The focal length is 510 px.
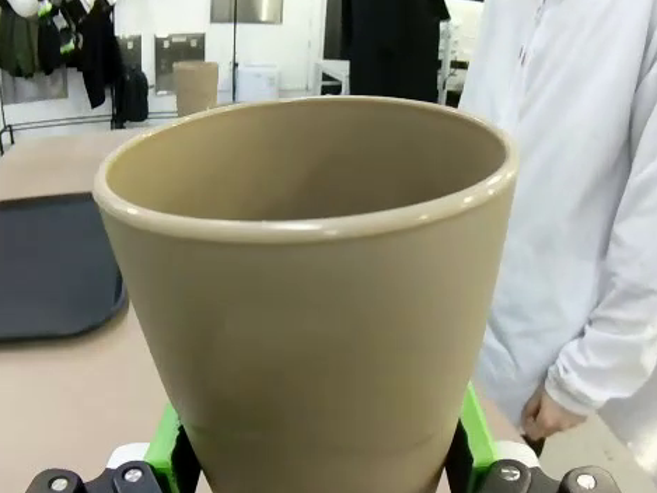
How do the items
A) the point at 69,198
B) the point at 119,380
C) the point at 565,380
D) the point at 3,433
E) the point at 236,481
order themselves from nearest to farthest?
the point at 236,481
the point at 3,433
the point at 119,380
the point at 565,380
the point at 69,198

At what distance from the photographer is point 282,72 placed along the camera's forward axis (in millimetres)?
4224

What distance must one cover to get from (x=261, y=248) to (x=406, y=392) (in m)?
0.036

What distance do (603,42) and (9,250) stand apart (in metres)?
0.738

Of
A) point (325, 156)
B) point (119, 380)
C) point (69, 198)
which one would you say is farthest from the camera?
point (69, 198)

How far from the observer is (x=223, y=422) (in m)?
0.084

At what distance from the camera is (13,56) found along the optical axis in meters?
3.098

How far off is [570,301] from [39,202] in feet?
2.400

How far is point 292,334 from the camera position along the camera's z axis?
68 millimetres

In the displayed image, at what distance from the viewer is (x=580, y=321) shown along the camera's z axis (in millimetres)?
575

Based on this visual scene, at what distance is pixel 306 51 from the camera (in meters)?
4.235

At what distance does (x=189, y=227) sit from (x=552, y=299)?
60.0cm

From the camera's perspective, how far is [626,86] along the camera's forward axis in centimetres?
47.0

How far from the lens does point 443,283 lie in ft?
0.228

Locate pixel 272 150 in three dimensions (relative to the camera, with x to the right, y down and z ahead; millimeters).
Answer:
(-13, -23, 120)

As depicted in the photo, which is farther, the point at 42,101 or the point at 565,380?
the point at 42,101

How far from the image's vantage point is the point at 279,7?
13.123 feet

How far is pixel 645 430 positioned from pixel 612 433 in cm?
16.4

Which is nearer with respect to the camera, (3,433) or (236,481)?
(236,481)

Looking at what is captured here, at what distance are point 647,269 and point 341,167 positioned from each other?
1.654 ft

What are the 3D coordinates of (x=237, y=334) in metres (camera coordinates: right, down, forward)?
(-0.013, 0.012, 0.069)

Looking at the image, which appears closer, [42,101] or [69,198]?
[69,198]

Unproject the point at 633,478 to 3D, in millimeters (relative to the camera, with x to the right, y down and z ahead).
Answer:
(995, 741, 1314)
